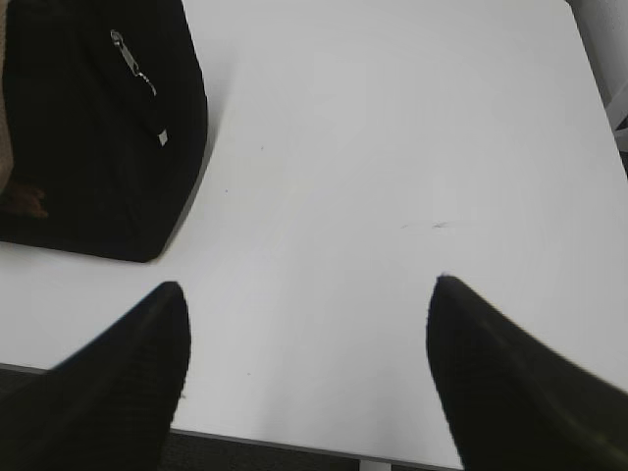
How much must you move, and which ways, to put your fingers on the black bag at pixel (x=88, y=127) in cm? Positive means right and up and forward. [-12.9, +0.3, +18.9]
